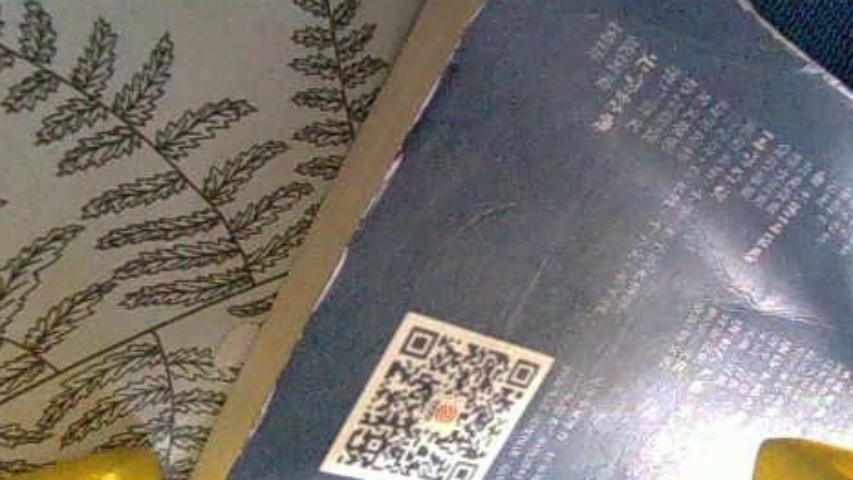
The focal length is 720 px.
Operator: The fern-print cloth @ 72,140 lands on which side, left or right, if the image is flipped side-to-side?
Robot: right
Operator: Swinging the camera left or right would put the fern-print cloth @ 72,140 closer to the centre of view. Which is it?
Robot: left
